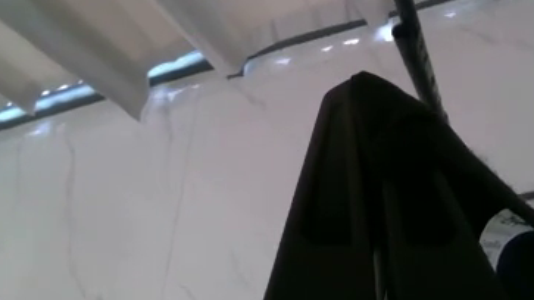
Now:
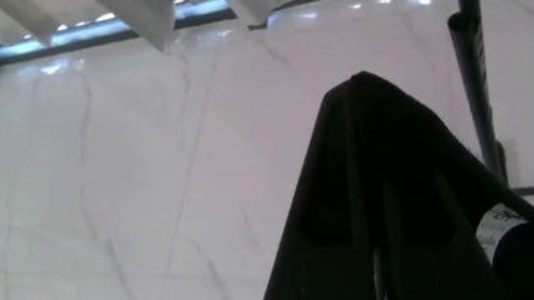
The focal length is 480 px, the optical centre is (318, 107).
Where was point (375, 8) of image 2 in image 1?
[344, 48]
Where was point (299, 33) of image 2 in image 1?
[274, 77]
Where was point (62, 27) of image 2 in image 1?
[45, 92]
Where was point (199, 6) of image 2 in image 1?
[175, 62]
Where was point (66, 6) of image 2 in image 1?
[49, 72]
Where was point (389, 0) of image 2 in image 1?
[356, 41]
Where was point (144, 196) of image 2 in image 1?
[132, 247]
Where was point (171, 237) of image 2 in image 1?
[161, 285]
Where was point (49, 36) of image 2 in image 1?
[32, 102]
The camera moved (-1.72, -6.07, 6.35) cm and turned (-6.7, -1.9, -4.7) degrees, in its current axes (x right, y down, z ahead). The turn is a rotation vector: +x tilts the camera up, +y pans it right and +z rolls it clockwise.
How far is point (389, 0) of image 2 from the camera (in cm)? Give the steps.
In image 1: (356, 41)
Lens distortion: small
With the camera's turn undone = (356, 41) rotated by (6.7, 1.9, 4.7) degrees = (381, -14)
Shift in y = -14 - 0 = -14 px
Pixels from centre = -14 - 107 = -121 px
Depth = (focal length * move down - pixels from centre * move ahead) / shift = (480 * (-6.07) - (-121) * 6.35) / (-14) = (-2913.6 - (-768.35)) / (-14) = -2145.25 / (-14) = 153.2 cm
